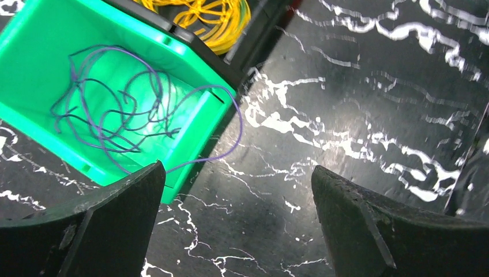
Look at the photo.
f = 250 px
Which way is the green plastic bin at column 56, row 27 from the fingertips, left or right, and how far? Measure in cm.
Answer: Left 16.4 cm.
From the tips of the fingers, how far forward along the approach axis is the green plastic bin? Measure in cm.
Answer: 14.0 cm.
